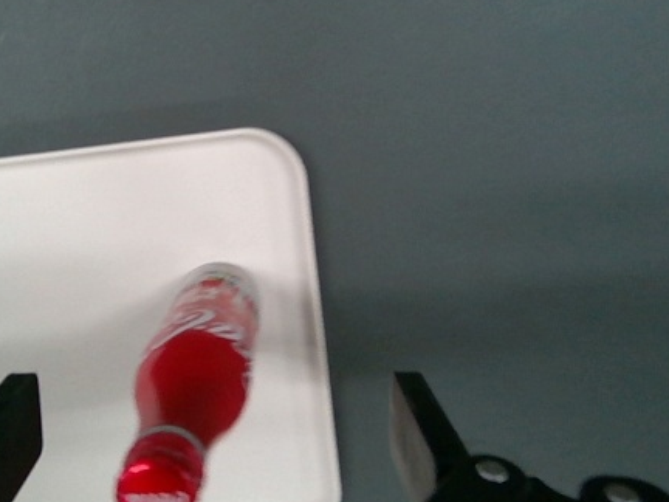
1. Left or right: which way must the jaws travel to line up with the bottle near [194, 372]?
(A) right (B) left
B
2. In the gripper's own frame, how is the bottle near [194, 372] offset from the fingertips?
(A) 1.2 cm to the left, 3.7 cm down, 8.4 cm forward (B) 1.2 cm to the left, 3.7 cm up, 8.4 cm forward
A
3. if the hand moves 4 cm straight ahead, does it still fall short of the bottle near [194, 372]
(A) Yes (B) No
A
